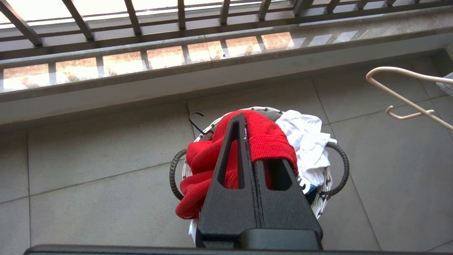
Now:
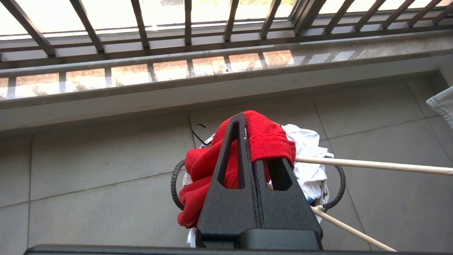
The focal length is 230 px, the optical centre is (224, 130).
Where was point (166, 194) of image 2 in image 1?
[166, 184]
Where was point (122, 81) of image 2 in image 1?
[115, 71]
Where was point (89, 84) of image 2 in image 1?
[80, 74]
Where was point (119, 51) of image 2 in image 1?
[109, 39]
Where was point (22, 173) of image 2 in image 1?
[19, 168]
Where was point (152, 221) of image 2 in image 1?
[154, 212]
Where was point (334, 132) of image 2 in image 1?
[336, 116]
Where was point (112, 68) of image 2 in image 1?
[104, 57]
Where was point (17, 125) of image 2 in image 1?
[10, 119]
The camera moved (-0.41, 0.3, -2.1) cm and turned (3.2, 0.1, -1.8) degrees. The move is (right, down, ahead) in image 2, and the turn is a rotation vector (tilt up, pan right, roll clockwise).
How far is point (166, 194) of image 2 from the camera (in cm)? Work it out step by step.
In image 1: (166, 184)
Lens distortion: small
With the camera's turn undone = (166, 184) rotated by (-3.2, -0.1, 1.8) degrees = (163, 196)
Shift in x = 163 - 166 = -3 px, too small to triangulate
Depth ~ 86.6 cm
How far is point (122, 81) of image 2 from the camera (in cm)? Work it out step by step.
In image 1: (115, 71)
Lens distortion: small
With the camera's turn undone = (115, 71) rotated by (-3.2, -0.1, 1.8) degrees = (118, 81)
Shift in x = 118 - 122 = -4 px, too small to triangulate
Depth ~ 69.3 cm
